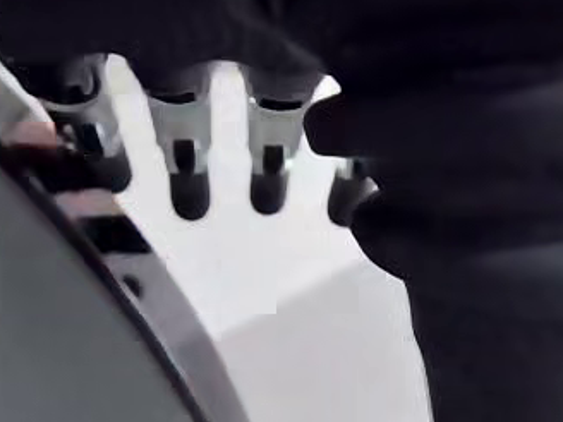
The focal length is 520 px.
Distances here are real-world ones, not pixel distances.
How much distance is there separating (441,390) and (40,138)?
100 mm

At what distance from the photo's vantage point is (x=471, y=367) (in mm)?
65

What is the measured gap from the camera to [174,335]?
11.1 cm

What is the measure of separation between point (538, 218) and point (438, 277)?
1.2 centimetres

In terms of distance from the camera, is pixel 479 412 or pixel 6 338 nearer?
pixel 479 412

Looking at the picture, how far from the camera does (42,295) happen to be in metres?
0.104

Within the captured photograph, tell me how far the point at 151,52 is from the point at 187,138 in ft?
0.214

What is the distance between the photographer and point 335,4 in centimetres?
6.1

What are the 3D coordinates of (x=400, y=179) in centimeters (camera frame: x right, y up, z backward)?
(1.4, 0.3, -6.4)

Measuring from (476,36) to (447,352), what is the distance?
0.037m

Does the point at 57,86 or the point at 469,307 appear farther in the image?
the point at 57,86

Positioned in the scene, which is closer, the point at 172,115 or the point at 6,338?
the point at 6,338

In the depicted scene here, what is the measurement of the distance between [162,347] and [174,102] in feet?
0.244

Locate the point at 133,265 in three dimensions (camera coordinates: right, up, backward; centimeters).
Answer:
(-3.4, -1.2, -11.5)

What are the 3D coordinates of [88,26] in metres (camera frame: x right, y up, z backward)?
(-0.034, 0.032, -0.096)

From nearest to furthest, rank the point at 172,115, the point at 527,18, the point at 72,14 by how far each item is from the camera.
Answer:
the point at 527,18, the point at 72,14, the point at 172,115

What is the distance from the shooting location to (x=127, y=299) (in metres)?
0.106

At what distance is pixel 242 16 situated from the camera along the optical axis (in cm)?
8.0

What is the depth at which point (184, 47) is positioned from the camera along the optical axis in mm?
99

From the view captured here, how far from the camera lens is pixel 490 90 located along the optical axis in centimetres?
5.4

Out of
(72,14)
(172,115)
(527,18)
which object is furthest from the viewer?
(172,115)

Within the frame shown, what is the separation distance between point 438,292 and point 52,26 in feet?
0.265

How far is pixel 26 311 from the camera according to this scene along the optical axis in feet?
0.334
